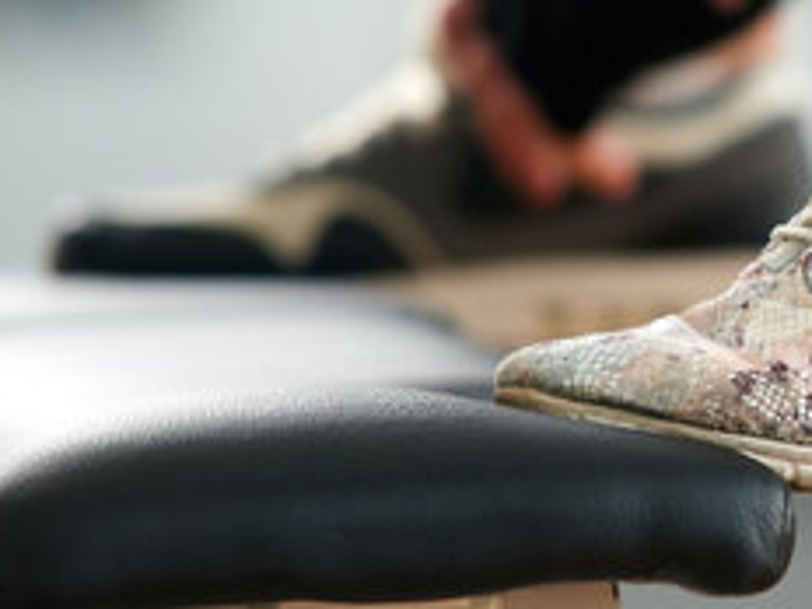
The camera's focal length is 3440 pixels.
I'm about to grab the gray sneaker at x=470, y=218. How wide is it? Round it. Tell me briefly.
Measured across, the gray sneaker at x=470, y=218 comes to 12cm.
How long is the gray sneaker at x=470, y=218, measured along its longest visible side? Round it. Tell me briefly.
The true length of the gray sneaker at x=470, y=218, not its pixel size, is 35cm.
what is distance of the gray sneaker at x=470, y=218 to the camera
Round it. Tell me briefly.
Looking through the camera, the gray sneaker at x=470, y=218 is about 158cm away.
